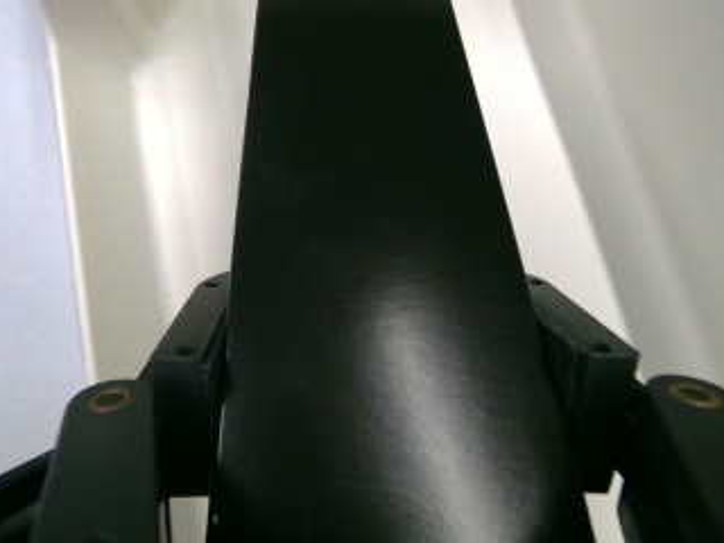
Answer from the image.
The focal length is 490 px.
distance from the spot at pixel column 580, row 231 to the spot at pixel column 127, row 154? [centimetres]

17.4

How far does the spot at pixel column 666, row 130 sit from the spot at pixel column 650, row 501? [centimetres]

16.4

Looking at this photo, would you say the spot at pixel column 666, row 130 is nearer to the camera than the spot at pixel column 349, row 383? Yes or no?

No

distance from camera to the spot at pixel column 12, row 161? [centimetres]

17.5

Length of the straight line joining the spot at pixel column 272, row 485 and the spot at pixel column 349, row 383? [centimetres]

1.8

If you measured from the camera, how much farther would the spot at pixel column 580, row 231 be than the spot at pixel column 272, row 485? [centimetres]

13.1

hey which is further back, the spot at pixel column 127, row 154 or the spot at pixel column 650, row 501

spot at pixel column 127, row 154

